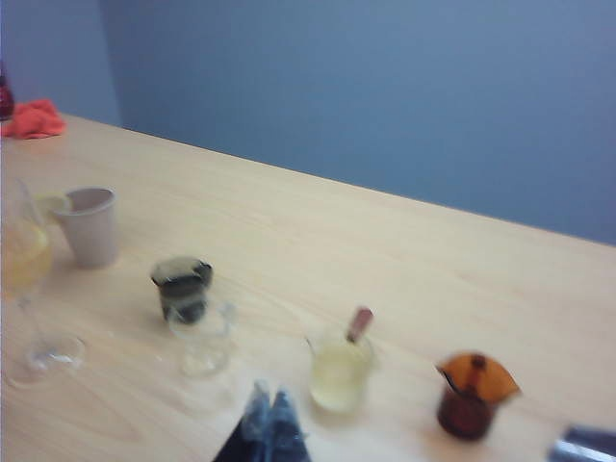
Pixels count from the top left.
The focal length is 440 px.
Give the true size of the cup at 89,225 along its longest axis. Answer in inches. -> about 4.2 inches
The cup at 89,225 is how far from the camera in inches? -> about 21.8 inches
